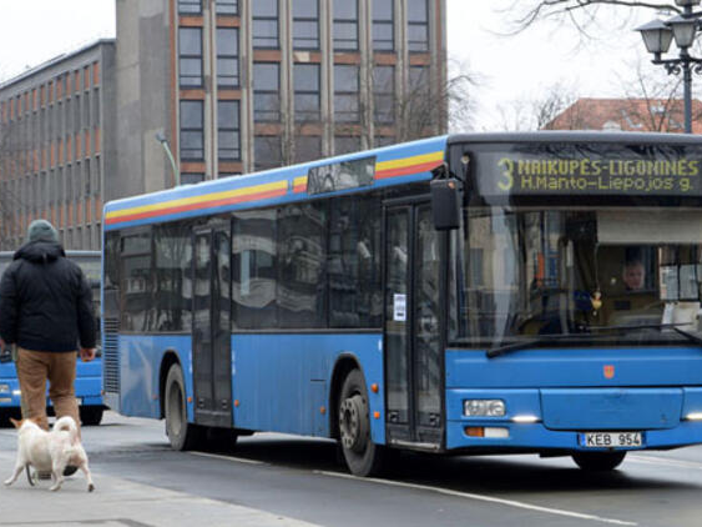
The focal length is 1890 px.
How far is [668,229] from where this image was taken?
14850 millimetres

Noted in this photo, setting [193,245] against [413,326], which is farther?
[193,245]

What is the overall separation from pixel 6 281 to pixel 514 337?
391 centimetres

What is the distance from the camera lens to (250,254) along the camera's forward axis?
62.5 ft

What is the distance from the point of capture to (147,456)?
2021 cm

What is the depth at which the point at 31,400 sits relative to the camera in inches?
576

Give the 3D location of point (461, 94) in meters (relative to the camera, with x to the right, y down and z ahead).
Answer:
(3.86, -5.87, 65.59)

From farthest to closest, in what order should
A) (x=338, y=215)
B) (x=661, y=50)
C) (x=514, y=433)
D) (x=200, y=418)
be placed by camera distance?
(x=661, y=50), (x=200, y=418), (x=338, y=215), (x=514, y=433)

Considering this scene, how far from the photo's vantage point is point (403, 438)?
15.4 m

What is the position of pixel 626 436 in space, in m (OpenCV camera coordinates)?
(2.12, 1.33, 14.50)

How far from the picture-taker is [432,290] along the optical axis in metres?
15.0

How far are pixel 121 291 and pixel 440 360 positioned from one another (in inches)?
348

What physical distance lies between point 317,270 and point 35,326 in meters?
3.64

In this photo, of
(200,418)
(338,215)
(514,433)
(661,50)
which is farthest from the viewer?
(661,50)

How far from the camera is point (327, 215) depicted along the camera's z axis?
678 inches

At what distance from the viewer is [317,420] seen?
56.9 feet

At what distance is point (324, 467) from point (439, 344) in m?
3.64

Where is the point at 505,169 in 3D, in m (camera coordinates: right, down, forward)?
(1.20, -0.73, 14.66)

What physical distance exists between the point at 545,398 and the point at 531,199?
1.54 meters

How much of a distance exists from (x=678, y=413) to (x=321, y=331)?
3.88 m

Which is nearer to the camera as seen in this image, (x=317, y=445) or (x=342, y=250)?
(x=342, y=250)

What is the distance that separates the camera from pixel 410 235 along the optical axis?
15519mm

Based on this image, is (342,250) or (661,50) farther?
(661,50)
